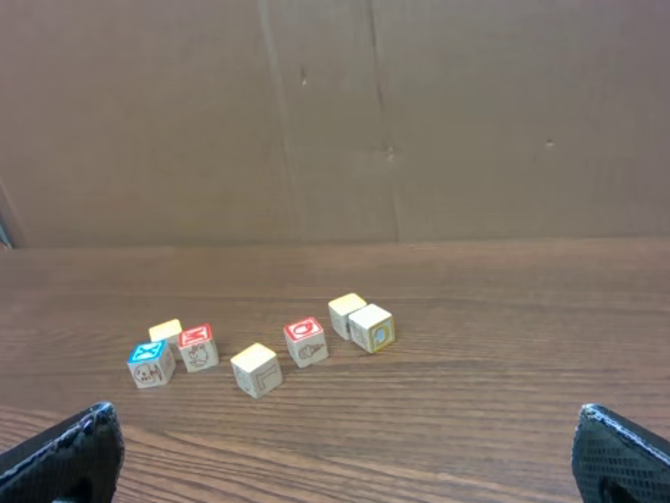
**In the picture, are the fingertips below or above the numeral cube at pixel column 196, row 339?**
The fingertips appear below the numeral cube at pixel column 196, row 339 in the picture.

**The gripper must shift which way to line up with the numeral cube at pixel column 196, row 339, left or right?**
Left, no doubt.

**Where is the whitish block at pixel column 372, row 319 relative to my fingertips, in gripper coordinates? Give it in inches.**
You'd move 0.9 in to the right, 6.2 in down and 11.5 in forward.

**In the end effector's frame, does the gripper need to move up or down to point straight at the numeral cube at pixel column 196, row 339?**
In gripper coordinates, pointing straight at the numeral cube at pixel column 196, row 339 requires the gripper to move down.

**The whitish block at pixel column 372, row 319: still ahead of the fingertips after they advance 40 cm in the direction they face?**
No

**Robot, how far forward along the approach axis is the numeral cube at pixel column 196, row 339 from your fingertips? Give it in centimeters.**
Approximately 29.6 cm.

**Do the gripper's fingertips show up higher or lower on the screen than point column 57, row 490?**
In the shot, the gripper's fingertips appear higher than point column 57, row 490.

